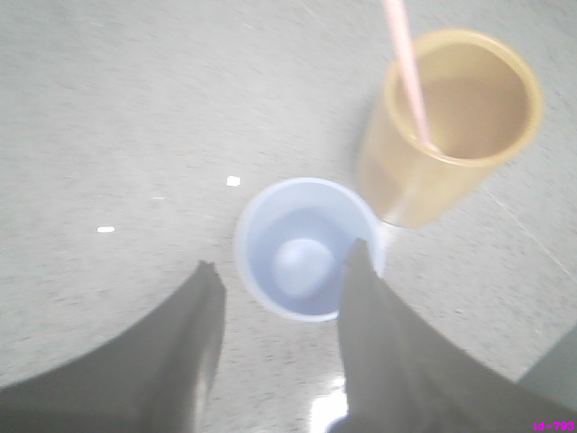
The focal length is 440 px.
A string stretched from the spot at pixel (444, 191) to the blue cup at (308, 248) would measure 12 cm.
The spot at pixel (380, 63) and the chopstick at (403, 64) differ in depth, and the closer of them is the chopstick at (403, 64).
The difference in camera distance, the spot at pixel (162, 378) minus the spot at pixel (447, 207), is -23 cm.
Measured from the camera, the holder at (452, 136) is 32 cm away.
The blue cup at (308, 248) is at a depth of 33 cm.
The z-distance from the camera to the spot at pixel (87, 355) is 7 cm.
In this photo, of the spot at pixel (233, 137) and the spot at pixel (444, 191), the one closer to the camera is the spot at pixel (444, 191).
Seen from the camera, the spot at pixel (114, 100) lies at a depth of 39 cm.
